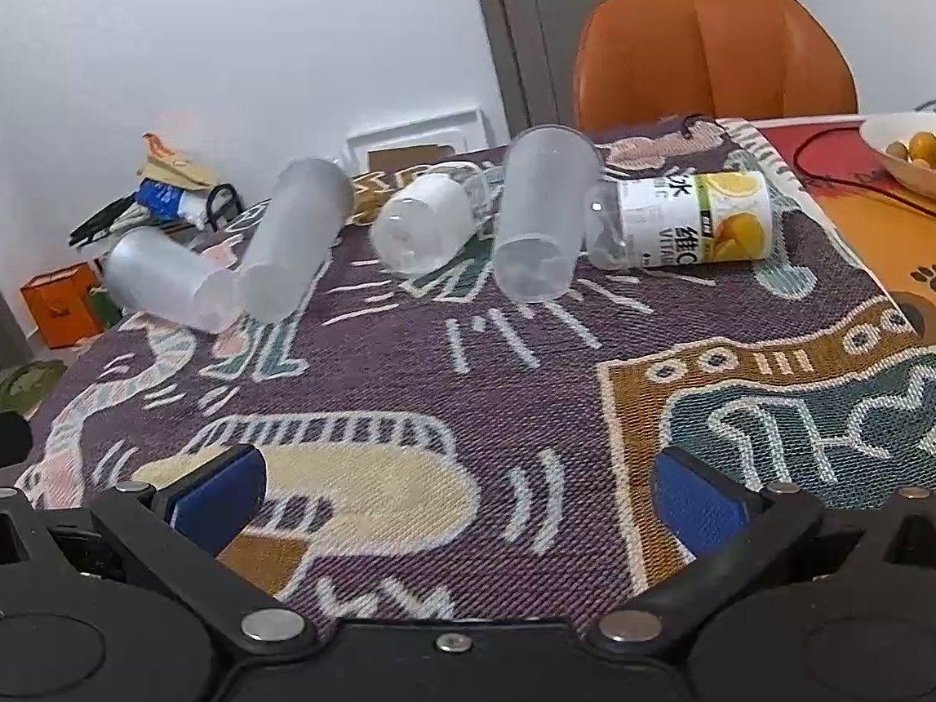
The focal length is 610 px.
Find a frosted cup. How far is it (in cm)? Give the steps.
Location: (551, 164)
Edge pixels: (500, 204), (583, 225)
Size in pixels = sqrt((583 - 500)**2 + (225 - 204)**2) = 86 px
Physical size ~ 6.0 cm
Distance from the camera = focal length * physical size / size in pixels = 610 * 6.0 / 86 = 42.6 cm
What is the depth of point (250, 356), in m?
0.441
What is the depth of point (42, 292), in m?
2.237
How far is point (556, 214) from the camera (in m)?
0.406
